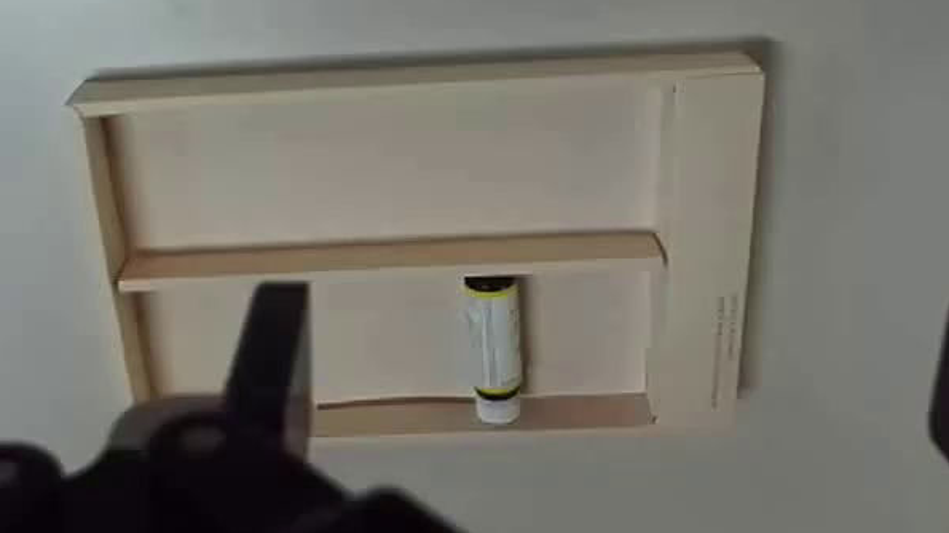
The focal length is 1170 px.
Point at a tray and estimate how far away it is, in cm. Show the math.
Location: (713, 244)
Opposite edges: (103, 262), (755, 232)
Span in pixels = √((755 − 103)² + (262 − 232)²) = 653 px
Real span ≈ 28.7 cm
Distance from the camera = focal length × real span / span in pixels = 1170 × 28.7 / 653 = 51.4 cm
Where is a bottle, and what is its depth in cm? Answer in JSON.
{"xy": [495, 343], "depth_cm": 53.2}
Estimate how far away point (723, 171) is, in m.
0.493
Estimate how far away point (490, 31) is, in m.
0.488
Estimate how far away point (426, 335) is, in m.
0.554
